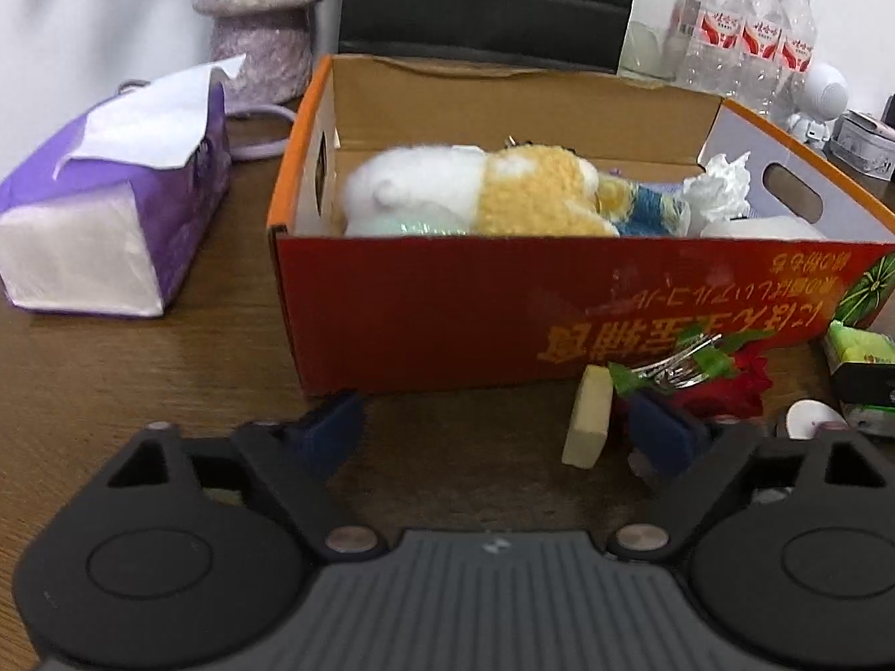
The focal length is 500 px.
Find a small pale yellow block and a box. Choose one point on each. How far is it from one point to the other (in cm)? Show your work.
Small pale yellow block: at (588, 430), depth ≈ 15.2 cm
Box: at (414, 313), depth ≈ 15.2 cm
Gap in the image plane ≈ 6.7 cm
Depth gap = 15.2 - 15.2 = 0.0 cm
Straight-line distance = sqrt(gap in the image plane^2 + depth gap^2) = sqrt(6.7^2 + 0.0^2) = 6.7 cm
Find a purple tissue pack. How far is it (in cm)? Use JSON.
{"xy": [82, 235], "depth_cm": 15.0}
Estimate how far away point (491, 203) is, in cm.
20.9
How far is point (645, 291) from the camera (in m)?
0.17
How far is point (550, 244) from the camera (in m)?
0.14
